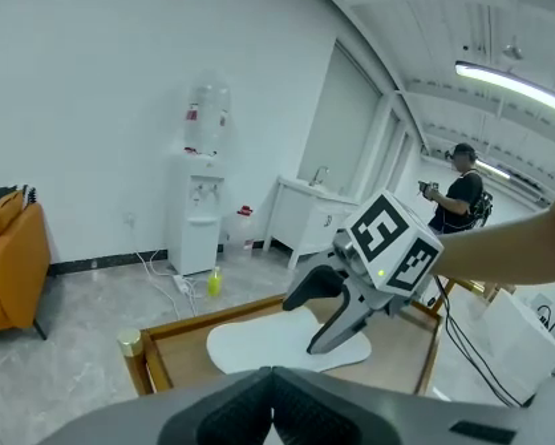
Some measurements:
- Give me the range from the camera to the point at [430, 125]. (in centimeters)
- 378.8 cm
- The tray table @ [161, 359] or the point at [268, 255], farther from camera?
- the point at [268, 255]
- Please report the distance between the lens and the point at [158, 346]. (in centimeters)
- 18.9 cm
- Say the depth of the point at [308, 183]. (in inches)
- 92.9 in
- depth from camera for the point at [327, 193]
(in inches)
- 71.7 in
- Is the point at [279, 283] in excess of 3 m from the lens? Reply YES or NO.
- NO
